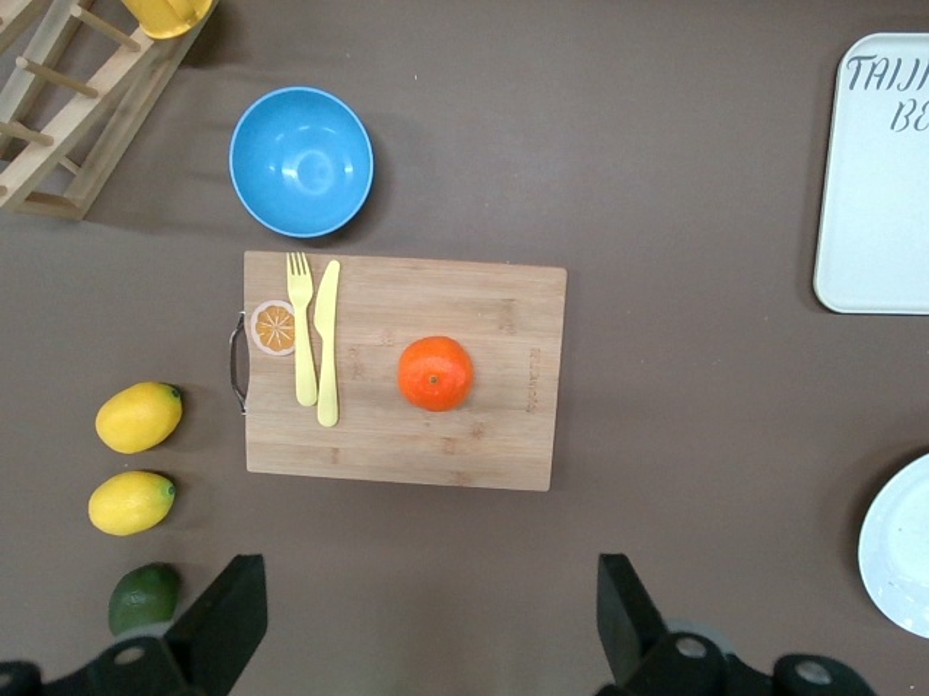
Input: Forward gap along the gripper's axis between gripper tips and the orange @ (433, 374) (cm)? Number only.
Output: 36
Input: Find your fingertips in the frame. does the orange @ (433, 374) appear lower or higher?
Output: higher
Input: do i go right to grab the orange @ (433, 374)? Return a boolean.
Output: false
